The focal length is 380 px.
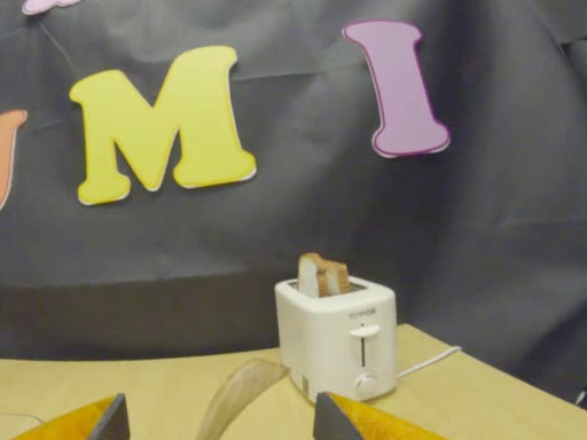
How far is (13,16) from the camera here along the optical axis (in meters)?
0.65

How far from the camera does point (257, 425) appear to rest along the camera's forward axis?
404 mm

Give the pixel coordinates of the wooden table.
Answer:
(516,424)

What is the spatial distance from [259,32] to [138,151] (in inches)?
14.49

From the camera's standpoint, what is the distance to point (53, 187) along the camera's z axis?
633mm

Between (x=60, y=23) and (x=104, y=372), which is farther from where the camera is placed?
(x=60, y=23)

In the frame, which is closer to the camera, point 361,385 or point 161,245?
point 361,385

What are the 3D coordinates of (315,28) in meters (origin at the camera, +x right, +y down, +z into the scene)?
(0.065, -0.440, 0.652)

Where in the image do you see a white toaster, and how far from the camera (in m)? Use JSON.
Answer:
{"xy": [338, 338], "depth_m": 0.432}

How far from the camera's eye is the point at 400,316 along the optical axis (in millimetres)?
700

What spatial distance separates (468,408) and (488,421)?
0.144ft

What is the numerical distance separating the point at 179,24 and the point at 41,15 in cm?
43.4

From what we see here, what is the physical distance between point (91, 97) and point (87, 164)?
0.553ft

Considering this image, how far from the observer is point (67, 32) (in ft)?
2.15

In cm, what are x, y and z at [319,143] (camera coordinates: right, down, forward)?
(4.9, -15.3, 64.2)

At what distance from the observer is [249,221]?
2.104ft

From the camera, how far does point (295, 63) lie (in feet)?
2.12

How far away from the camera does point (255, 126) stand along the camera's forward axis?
25.31 inches
